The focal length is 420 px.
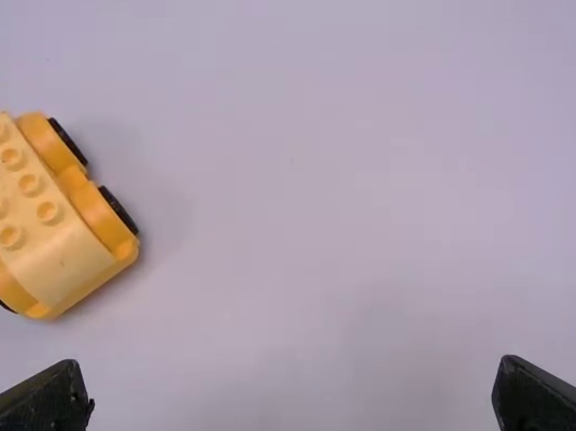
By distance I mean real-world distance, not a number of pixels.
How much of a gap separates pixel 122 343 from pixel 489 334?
0.16 m

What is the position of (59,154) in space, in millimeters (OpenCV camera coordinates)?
(-101, -27, 186)

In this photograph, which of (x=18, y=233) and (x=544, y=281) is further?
(x=544, y=281)

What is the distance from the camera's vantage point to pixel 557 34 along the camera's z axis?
0.26m

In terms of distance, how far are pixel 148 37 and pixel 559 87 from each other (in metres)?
0.24

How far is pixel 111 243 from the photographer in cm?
17.5

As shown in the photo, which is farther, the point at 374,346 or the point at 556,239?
the point at 556,239

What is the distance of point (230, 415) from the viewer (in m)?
0.17

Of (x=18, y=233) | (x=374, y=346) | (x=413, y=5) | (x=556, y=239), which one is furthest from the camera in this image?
(x=413, y=5)

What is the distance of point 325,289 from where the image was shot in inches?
7.66

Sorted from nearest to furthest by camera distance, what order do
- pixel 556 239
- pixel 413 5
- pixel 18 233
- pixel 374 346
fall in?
pixel 18 233, pixel 374 346, pixel 556 239, pixel 413 5

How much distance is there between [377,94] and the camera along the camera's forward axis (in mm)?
238

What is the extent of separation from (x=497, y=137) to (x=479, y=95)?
0.092ft

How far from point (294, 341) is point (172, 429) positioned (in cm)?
6.2

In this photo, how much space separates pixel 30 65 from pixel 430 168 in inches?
9.09

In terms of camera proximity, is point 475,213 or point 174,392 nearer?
point 174,392

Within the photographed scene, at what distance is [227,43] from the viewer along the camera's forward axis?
251 millimetres

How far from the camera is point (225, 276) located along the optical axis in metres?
0.20

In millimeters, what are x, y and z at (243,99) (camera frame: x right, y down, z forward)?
(-24, -64, 235)

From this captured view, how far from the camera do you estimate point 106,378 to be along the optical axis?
0.18 meters

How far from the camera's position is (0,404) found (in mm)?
70

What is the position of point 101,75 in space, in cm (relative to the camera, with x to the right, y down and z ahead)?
(-10.5, -7.9, 24.0)

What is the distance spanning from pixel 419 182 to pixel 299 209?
0.208ft
